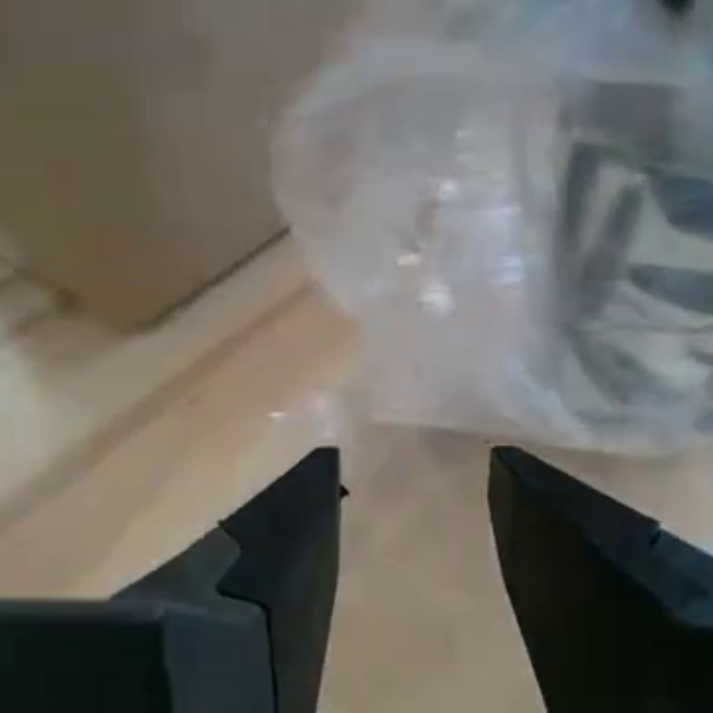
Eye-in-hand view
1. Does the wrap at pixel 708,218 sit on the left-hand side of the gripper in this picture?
nope
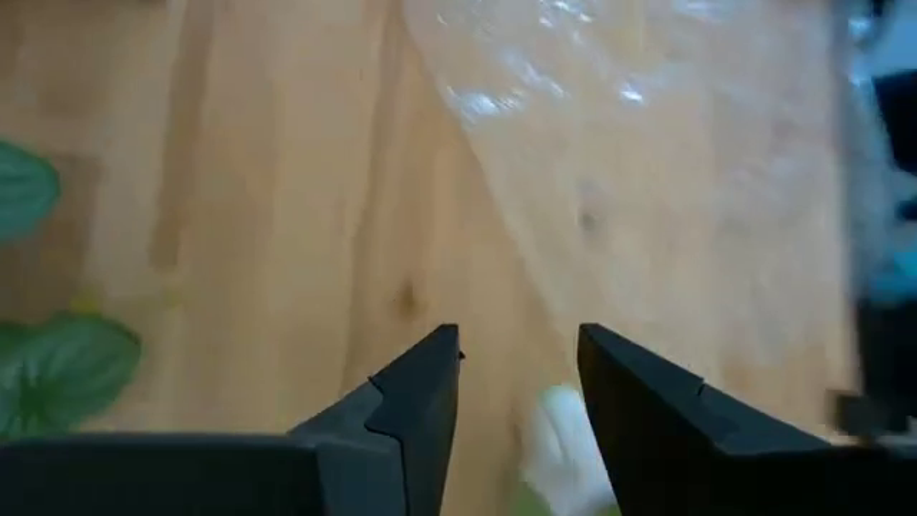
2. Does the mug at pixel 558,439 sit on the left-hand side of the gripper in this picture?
nope
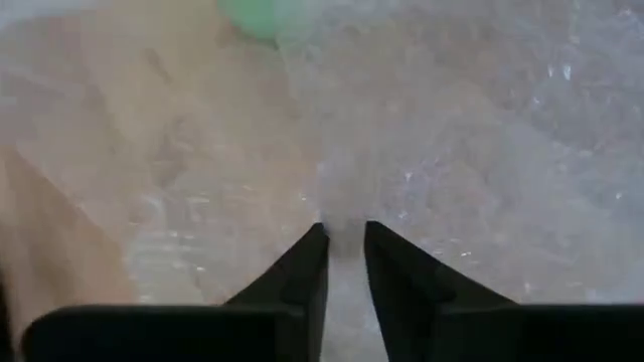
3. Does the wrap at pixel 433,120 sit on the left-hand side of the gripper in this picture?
nope
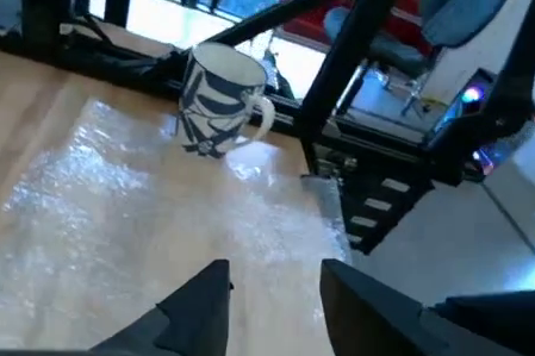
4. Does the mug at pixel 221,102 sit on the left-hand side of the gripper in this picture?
yep
